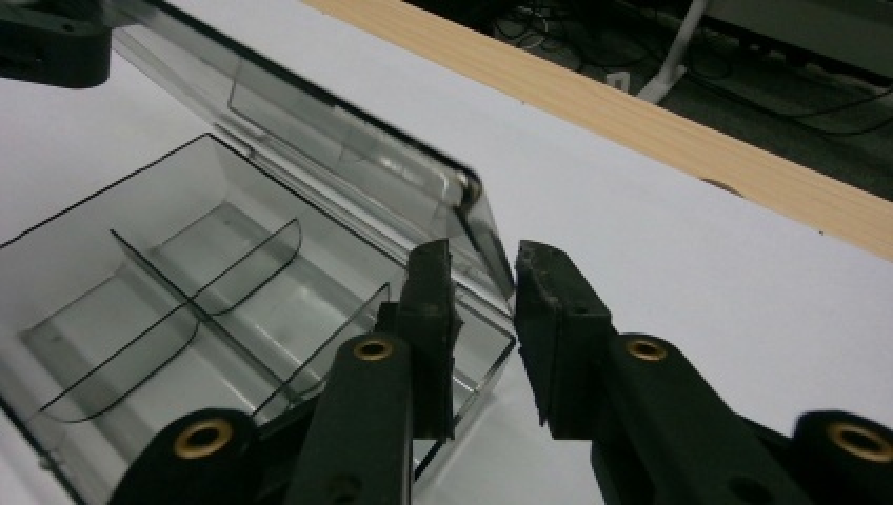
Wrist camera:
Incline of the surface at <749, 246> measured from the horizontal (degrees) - 0 degrees
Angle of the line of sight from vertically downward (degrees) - 37 degrees
